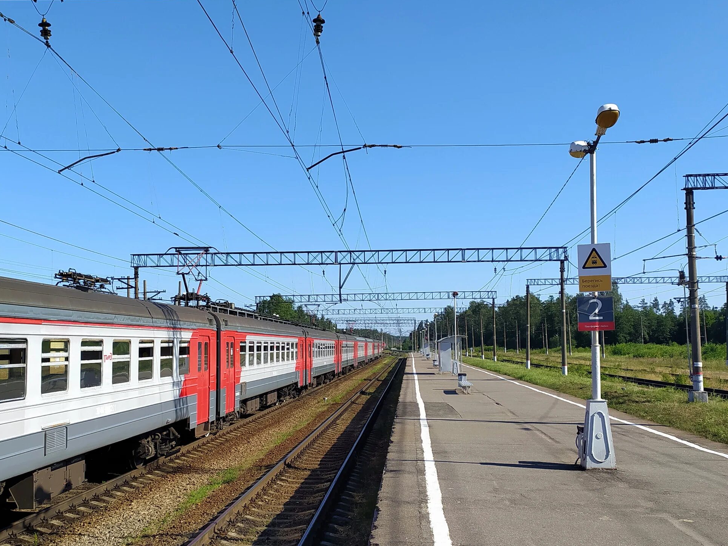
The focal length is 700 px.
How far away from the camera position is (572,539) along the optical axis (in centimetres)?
710

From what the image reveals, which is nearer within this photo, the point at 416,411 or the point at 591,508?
the point at 591,508

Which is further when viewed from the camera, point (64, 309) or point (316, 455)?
point (316, 455)

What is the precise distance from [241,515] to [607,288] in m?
6.46

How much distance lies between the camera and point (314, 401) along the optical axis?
28956 millimetres

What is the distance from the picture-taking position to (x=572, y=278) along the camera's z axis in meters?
42.8

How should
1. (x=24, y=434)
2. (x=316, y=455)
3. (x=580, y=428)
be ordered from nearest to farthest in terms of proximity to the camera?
(x=24, y=434)
(x=580, y=428)
(x=316, y=455)

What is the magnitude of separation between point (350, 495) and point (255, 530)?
2442mm

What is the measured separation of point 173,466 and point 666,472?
858 centimetres

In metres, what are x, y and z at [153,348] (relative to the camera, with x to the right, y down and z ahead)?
(-3.72, 1.33, 12.19)

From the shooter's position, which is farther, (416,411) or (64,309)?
(416,411)

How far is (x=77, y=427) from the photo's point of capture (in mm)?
9163

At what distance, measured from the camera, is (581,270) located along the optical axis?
11306mm

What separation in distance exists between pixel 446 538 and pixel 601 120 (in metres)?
6.41

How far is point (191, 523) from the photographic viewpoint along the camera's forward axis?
902 cm

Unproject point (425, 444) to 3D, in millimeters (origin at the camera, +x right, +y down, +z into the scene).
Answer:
(1178, 3335, 13729)

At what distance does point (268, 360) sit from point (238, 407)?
4.41 meters

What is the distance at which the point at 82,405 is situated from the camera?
9.31 meters

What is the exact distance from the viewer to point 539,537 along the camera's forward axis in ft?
23.6

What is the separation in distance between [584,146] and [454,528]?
6778mm

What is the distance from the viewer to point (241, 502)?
384 inches

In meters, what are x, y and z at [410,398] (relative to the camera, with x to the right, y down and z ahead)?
(1.61, 4.46, 24.99)

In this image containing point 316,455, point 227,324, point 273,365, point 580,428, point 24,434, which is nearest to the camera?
point 24,434
